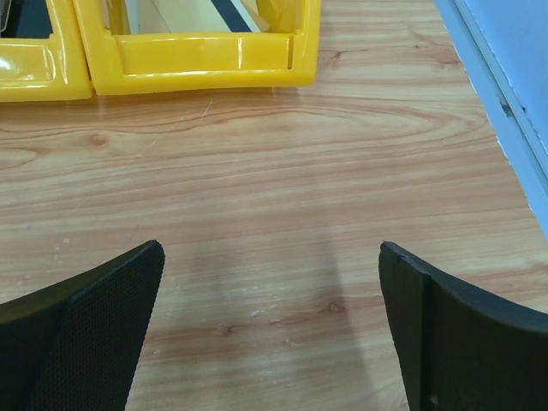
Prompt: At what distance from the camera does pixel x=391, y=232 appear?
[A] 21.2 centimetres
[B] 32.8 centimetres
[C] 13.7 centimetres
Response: A

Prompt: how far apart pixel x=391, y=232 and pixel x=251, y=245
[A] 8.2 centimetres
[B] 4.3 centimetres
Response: A

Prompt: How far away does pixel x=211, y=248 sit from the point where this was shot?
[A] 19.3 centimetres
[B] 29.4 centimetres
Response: A

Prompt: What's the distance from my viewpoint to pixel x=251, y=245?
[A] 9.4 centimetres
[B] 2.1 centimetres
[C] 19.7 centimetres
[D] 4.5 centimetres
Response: C

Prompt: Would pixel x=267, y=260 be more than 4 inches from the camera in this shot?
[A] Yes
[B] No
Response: A

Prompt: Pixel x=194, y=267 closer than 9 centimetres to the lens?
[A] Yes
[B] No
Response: B

